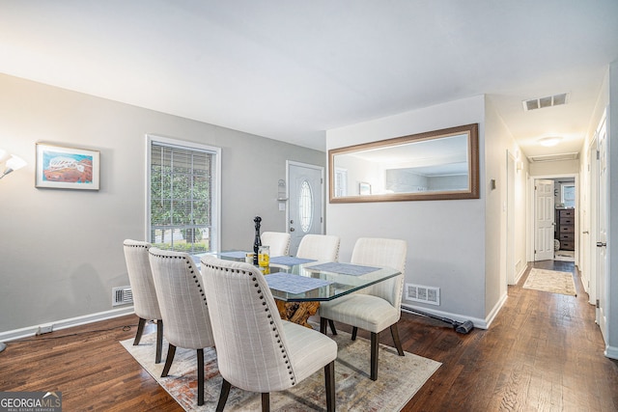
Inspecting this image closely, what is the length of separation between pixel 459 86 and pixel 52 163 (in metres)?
3.98

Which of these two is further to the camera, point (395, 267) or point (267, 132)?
point (267, 132)

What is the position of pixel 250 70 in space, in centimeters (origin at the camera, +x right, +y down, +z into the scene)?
(-50, -117, 260)

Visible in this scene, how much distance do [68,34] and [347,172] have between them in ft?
10.2

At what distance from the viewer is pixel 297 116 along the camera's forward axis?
382 centimetres

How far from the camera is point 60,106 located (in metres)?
2.97

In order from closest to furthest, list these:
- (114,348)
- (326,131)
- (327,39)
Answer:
(327,39) → (114,348) → (326,131)

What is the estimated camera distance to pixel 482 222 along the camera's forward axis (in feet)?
10.0

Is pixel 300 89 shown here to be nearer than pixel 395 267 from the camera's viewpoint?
No

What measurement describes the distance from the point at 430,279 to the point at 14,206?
164 inches

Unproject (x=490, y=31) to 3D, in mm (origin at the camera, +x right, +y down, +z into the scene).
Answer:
(1201, -1160, 1998)

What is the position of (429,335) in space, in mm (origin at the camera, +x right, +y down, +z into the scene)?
(1135, 1221, 2842)

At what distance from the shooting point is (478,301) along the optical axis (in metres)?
3.06

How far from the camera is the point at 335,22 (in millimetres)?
1923

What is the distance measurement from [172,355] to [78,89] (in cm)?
275

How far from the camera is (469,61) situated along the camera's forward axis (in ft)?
7.89

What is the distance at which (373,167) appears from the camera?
388cm

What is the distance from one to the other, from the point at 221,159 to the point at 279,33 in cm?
252

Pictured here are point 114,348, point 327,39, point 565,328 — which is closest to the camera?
point 327,39

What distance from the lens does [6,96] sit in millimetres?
2705

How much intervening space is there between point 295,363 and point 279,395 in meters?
0.64

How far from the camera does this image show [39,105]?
286cm

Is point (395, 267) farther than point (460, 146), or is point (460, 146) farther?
point (460, 146)
